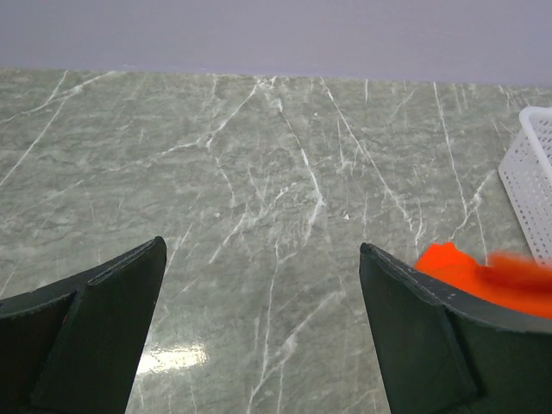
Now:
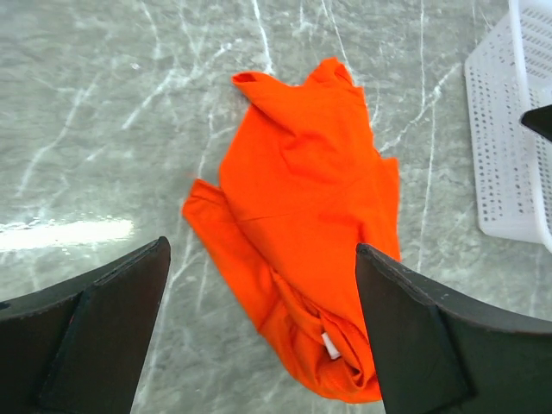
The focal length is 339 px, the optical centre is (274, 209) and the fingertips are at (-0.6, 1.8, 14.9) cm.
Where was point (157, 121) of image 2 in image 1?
[234, 254]
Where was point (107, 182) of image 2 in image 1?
[197, 308]
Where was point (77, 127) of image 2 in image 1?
[176, 266]
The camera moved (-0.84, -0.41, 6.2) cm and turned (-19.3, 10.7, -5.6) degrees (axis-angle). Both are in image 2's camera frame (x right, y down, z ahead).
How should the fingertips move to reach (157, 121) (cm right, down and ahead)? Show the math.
Match in image 1: (234, 254)
Lens distortion: small, but the shift is too small to rely on once the turn is undone
Estimated depth ≈ 33.0 cm
Right of the camera = (x − centre x) × depth / focal length = (157 − 274) × 33.0 / 339 = -11.4 cm
Down from the camera = (y − centre y) × depth / focal length = (121 − 209) × 33.0 / 339 = -8.6 cm
Offset = (right, down, depth) − fingertips = (-11.4, -8.6, 33.0) − (-0.6, 1.8, 14.9) = (-10.8, -10.4, 18.1) cm
Would the fingertips close on that exact spot? no
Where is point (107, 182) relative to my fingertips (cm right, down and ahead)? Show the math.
Match in image 1: (197, 308)
Lens distortion: small, but the shift is too small to rely on once the turn is undone
Estimated depth ≈ 30.4 cm
Right of the camera ≈ -15.2 cm
Down from the camera ≈ -2.4 cm
Offset = (right, down, depth) − fingertips = (-15.2, -2.4, 30.4) − (-0.6, 1.8, 14.9) = (-14.6, -4.2, 15.5) cm
Would the fingertips close on that exact spot? no
